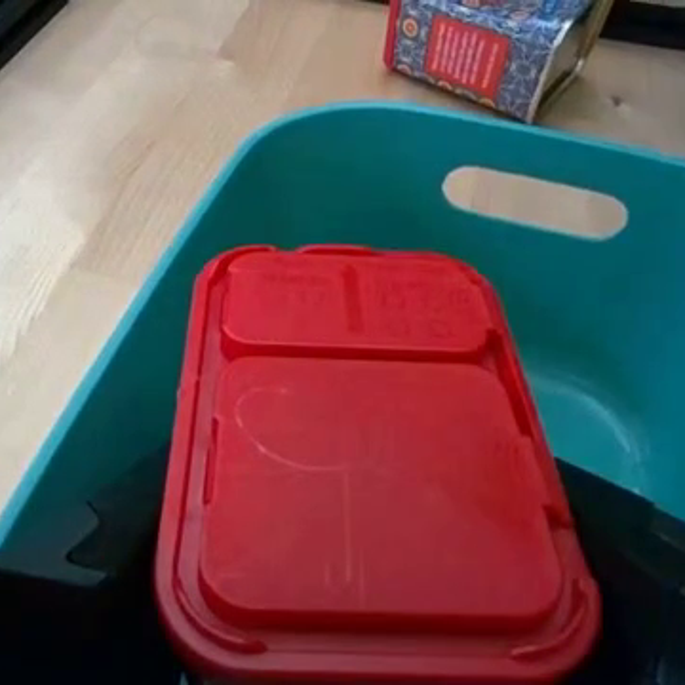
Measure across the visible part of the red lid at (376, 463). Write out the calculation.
True size ≈ 4.7 cm
Endpoints: (167, 461), (553, 466)
Size in pixels = √((553 - 167)² + (466 - 461)²) = 386 px
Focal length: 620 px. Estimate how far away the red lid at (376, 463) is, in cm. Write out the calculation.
Distance from the camera = focal length × true size / size in pixels = 620 × 4.7 / 386 = 7.5 cm
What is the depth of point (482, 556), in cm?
6.5
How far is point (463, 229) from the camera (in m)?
0.18
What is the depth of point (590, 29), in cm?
28.1
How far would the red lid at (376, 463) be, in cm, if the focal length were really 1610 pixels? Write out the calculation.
Distance from the camera = focal length × true size / size in pixels = 1610 × 4.7 / 386 = 19.6 cm
